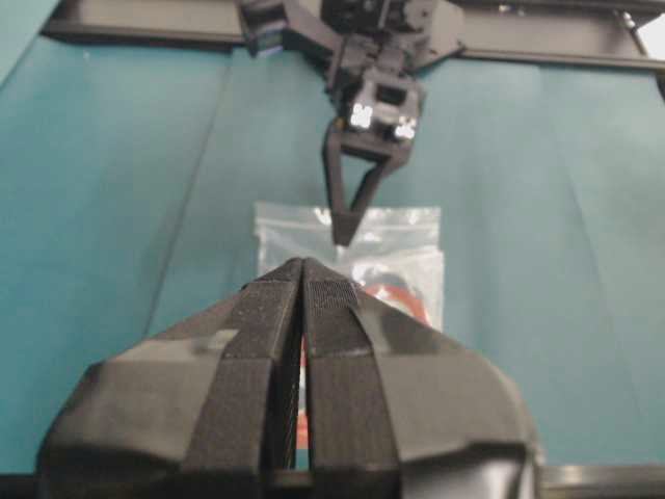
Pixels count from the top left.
Tell me how far into the scene the bag @ column 410, row 230 sits, measured from the camera. Depth: 44.7 centimetres.
I want to know how far point column 430, row 107 is from the camera. About 55.3 centimetres.
how far away is point column 628, row 264 from the camera in this shot 43.5 centimetres or so.
